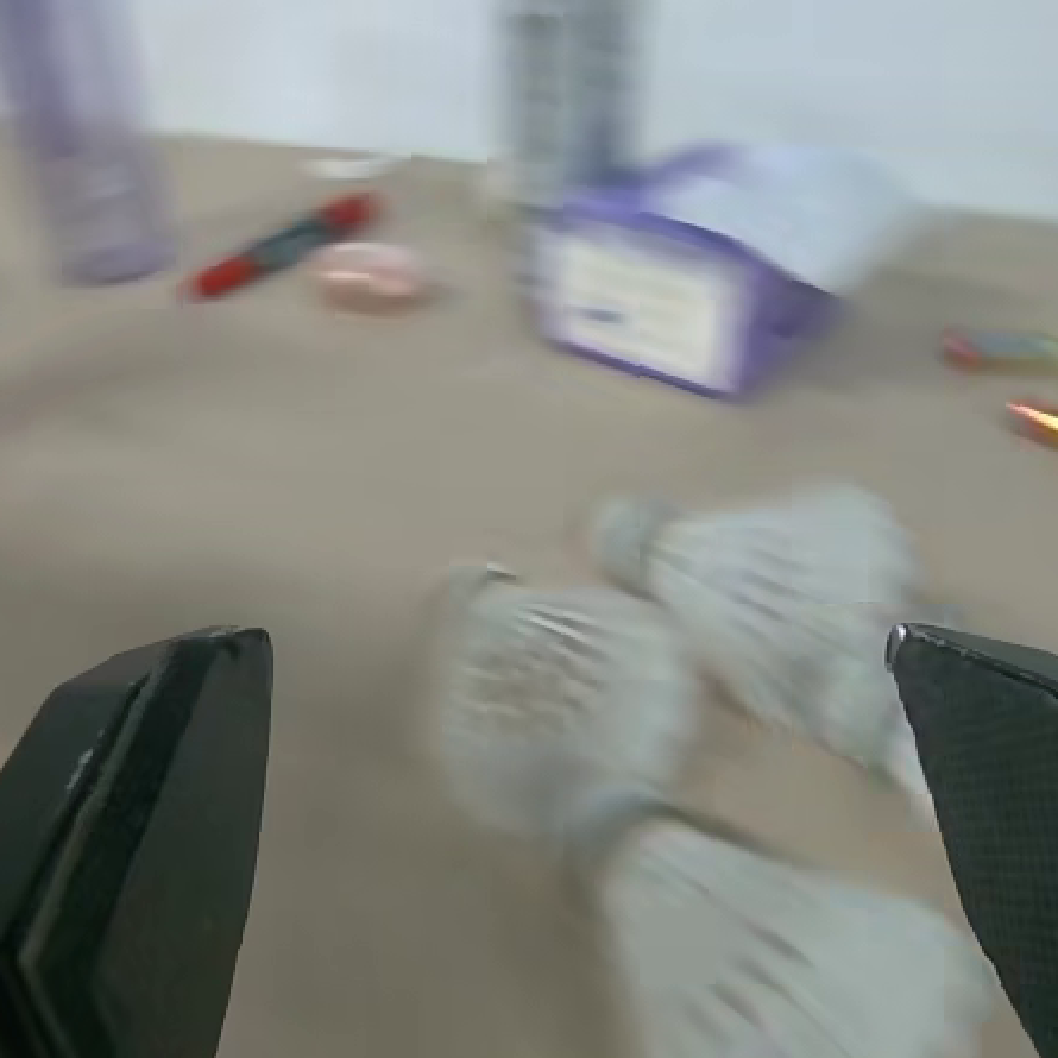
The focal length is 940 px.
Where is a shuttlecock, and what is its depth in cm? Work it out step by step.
Pixel: (569, 685)
Endpoints: (538, 834), (585, 588)
Span in pixels = sqrt((585 - 538)**2 + (834 - 588)**2) = 250 px
Actual span ~ 6.0 cm
Depth = focal length * actual span / span in pixels = 940 * 6.0 / 250 = 22.6 cm
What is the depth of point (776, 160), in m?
0.38
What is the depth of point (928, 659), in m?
0.09
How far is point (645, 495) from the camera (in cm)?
31.5
